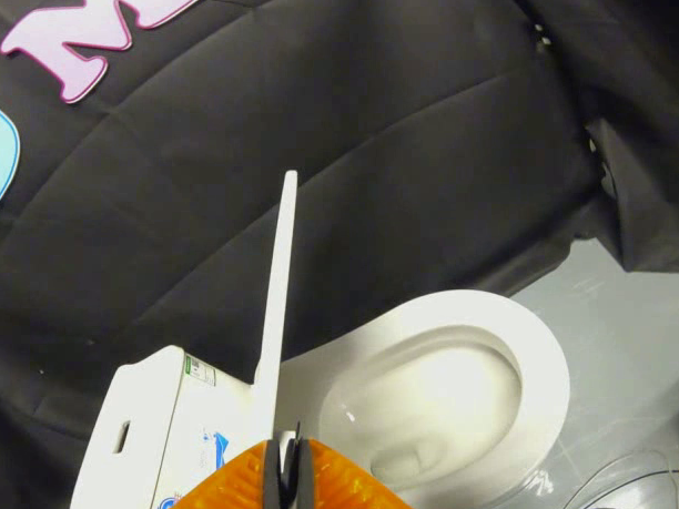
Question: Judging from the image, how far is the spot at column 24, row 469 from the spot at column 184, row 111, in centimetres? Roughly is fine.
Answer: ~128 centimetres

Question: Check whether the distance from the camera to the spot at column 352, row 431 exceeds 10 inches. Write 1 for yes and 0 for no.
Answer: 1

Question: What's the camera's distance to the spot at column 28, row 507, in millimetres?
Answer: ~516 millimetres

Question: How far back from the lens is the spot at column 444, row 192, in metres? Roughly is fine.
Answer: ~0.78 metres

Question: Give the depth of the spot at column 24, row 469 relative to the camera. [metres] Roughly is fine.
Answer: ~0.61 metres

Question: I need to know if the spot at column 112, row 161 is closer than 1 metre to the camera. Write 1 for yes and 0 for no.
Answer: 1

